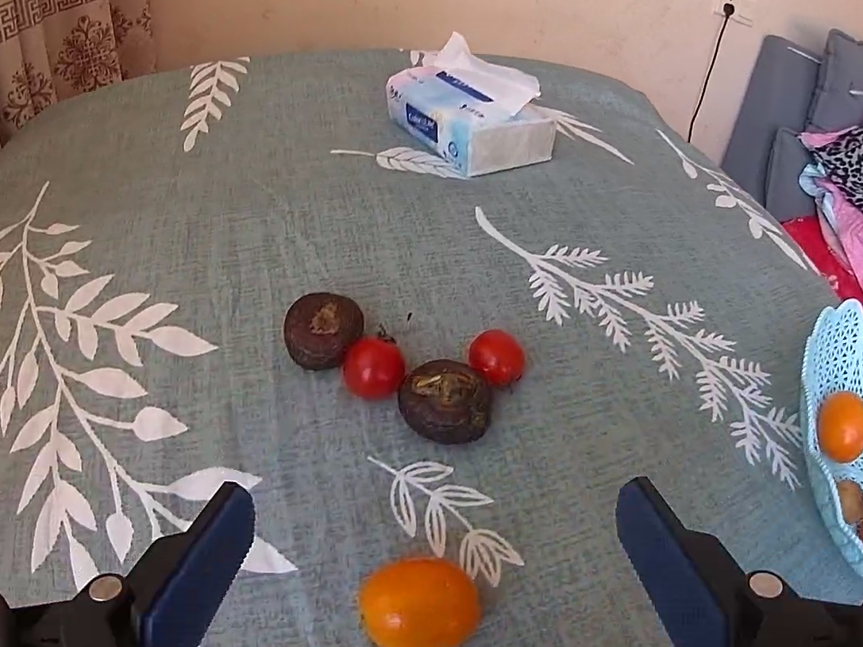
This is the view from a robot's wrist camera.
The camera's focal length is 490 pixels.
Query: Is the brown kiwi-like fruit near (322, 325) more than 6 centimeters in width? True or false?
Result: False
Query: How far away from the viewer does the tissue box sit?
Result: 34.0 centimeters
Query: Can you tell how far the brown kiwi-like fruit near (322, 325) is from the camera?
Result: 22.4 centimeters
